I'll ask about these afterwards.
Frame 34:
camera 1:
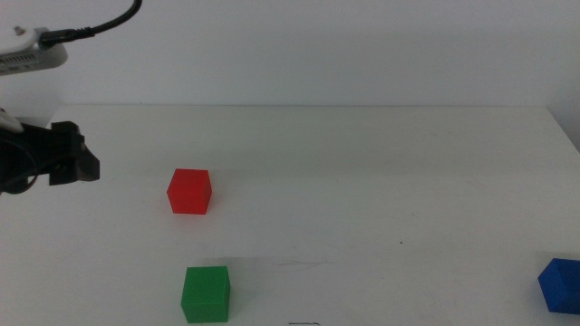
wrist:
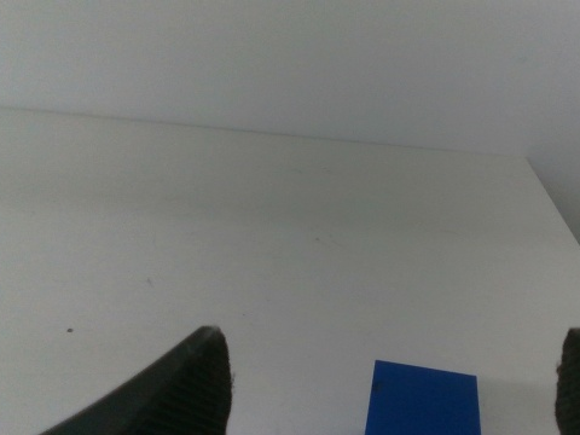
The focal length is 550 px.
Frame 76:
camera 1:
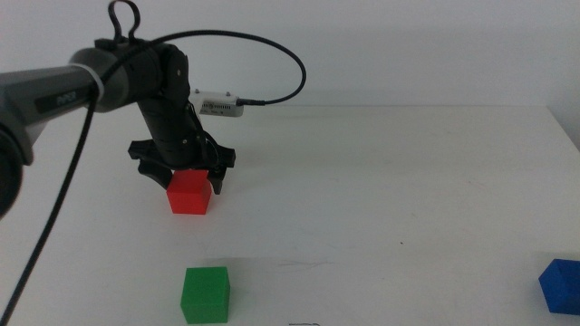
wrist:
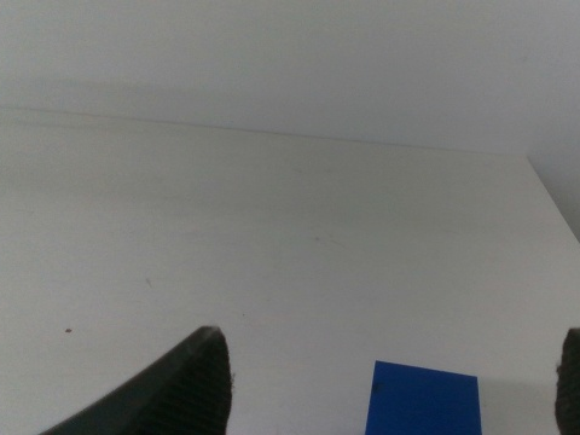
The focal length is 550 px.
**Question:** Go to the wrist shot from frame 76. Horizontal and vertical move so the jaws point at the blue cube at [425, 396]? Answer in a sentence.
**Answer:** The planar move that aligns the end effector with the blue cube at [425, 396] is 0.8 inches right and 3.7 inches down.

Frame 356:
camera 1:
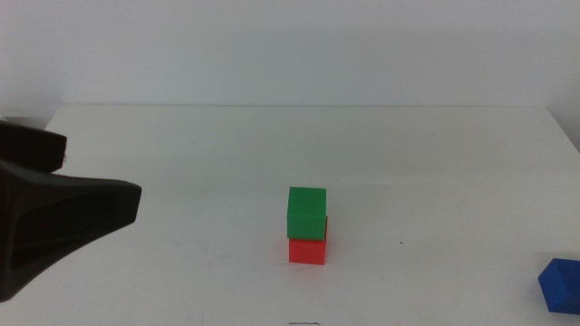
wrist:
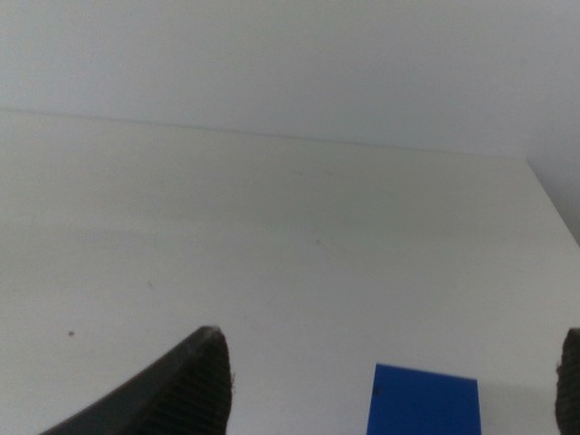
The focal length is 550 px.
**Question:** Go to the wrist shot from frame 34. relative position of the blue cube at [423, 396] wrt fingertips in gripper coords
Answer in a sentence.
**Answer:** The hand-frame displacement from the fingertips to the blue cube at [423, 396] is 0.7 inches right, 3.7 inches down and 4.3 inches forward.

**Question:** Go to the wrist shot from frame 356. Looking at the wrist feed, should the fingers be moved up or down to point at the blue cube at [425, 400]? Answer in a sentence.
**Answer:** Going by the hand-eye camera, the hand must shift toward the blue cube at [425, 400] down.

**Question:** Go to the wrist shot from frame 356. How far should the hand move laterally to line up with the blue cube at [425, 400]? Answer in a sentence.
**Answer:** For the fingers to line up with the blue cube at [425, 400], the hand should shift 0.8 inches right.

